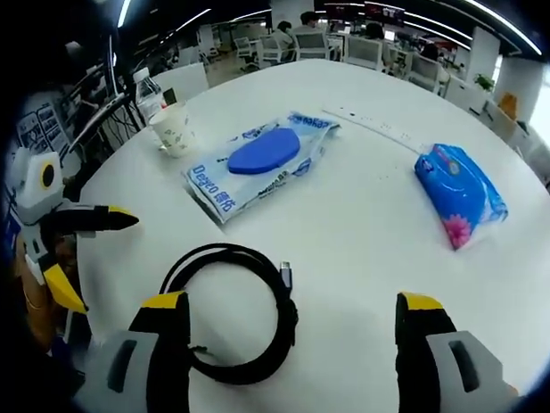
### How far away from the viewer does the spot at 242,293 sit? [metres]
0.162

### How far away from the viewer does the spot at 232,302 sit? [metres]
0.158

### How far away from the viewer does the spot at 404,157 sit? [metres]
0.244

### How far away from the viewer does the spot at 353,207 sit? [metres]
0.202

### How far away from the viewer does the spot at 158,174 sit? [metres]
0.288

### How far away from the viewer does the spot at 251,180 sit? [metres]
0.229

